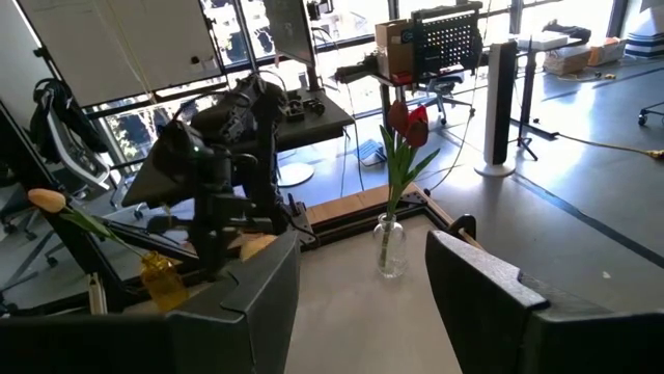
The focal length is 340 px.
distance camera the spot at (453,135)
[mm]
3260 millimeters.
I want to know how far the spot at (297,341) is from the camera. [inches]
23.0 inches.
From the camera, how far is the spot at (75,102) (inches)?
90.6 inches.
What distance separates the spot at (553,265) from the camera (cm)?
170.8 centimeters.
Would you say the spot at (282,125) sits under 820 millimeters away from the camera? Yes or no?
No.
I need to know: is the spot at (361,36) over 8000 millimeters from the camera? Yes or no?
No.
